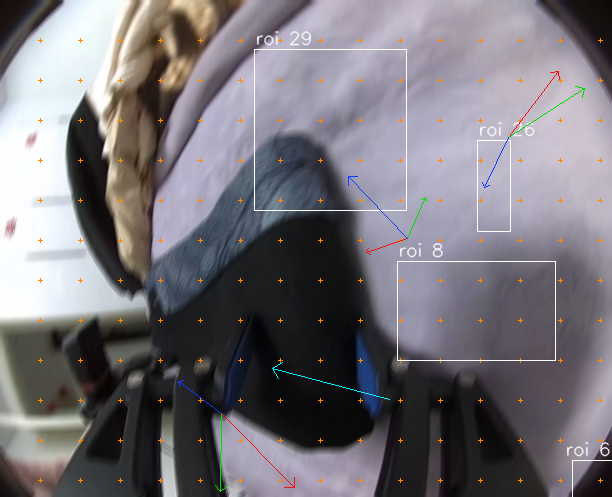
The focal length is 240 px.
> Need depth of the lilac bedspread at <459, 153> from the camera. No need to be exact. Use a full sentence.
The lilac bedspread at <459, 153> has a depth from the camera of 8 cm.
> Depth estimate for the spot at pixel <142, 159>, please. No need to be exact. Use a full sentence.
The spot at pixel <142, 159> lies at roughly 36 cm from the camera.
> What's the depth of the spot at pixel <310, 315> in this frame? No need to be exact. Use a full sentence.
From the lens, the spot at pixel <310, 315> is about 10 cm away.
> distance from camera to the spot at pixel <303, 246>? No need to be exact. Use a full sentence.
Measured from the camera, the spot at pixel <303, 246> is 11 cm away.
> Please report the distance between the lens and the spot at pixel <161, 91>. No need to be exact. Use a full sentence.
The distance between the lens and the spot at pixel <161, 91> is 29 cm.
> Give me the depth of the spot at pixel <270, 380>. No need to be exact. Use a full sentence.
From the viewpoint of this photo, the spot at pixel <270, 380> is 11 cm away.
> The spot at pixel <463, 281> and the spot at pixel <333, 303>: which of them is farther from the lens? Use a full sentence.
Of the pair the spot at pixel <463, 281> and the spot at pixel <333, 303>, the one farther out is the spot at pixel <333, 303>.
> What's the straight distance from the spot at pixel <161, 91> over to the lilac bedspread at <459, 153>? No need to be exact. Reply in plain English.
Straight-line distance, the spot at pixel <161, 91> to the lilac bedspread at <459, 153>: 48 cm.
